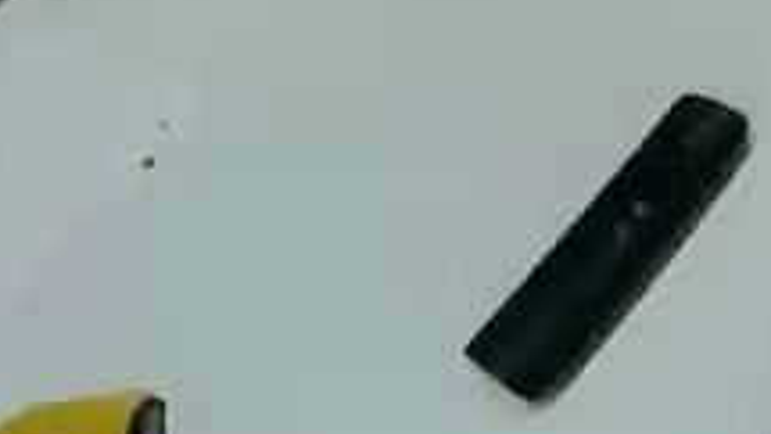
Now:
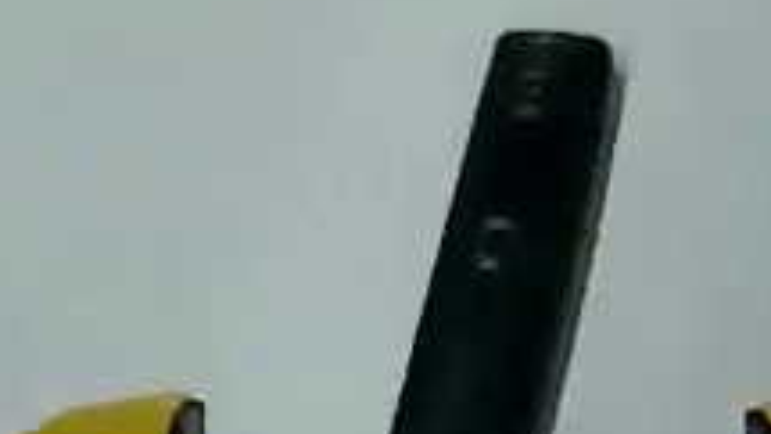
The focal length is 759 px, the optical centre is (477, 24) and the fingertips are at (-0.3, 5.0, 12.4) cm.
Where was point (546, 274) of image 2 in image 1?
[650, 243]
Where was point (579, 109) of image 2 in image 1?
[715, 155]
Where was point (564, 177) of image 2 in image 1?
[687, 193]
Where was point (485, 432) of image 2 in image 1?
[570, 322]
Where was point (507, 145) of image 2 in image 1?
[664, 162]
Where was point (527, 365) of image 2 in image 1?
[613, 289]
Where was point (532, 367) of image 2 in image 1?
[615, 292]
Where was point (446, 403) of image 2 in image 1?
[551, 297]
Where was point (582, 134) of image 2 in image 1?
[709, 171]
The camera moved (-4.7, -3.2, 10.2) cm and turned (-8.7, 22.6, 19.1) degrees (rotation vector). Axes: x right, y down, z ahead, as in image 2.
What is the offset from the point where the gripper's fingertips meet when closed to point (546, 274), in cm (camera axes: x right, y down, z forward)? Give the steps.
Same point in image 1: (650, 243)
Lens distortion: small
Without the rotation = (650, 243) rotated by (8.7, -22.6, -19.1) degrees = (391, 103)
Parallax in y = 103 - 274 = -171 px
Pixels from centre = 103 - 24 = 79 px
Depth = (focal length · move down - pixels from centre · move ahead) / parallax = (759 · (-3.2) - 79 · 10.2) / (-171) = (-2428.8 - 805.8) / (-171) = -3234.6 / (-171) = 18.9 cm
Right of the camera ≈ 1.8 cm
Down from the camera ≈ 6.5 cm
From the fingertips = (right, down, depth) - fingertips = (1.8, 6.5, 18.9) - (-0.3, 5.0, 12.4) = (2.1, 1.5, 6.5) cm
If I closed now, would that point be between the fingertips? no
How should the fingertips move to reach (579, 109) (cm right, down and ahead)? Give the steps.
Same point in image 1: (715, 155)
Lens distortion: too large to triangulate
Estimated depth ≈ 21.2 cm
Right of the camera = (x - centre x) · depth / focal length = (579 - 477) · 21.2 / 759 = 2.8 cm
Down from the camera = (y - centre y) · depth / focal length = (109 - 24) · 21.2 / 759 = 2.4 cm
From the fingertips = (right, down, depth) - fingertips = (2.8, 2.4, 21.2) - (-0.3, 5.0, 12.4) = (3.1, -2.6, 8.8) cm
If I closed now, would that point be between the fingertips? no
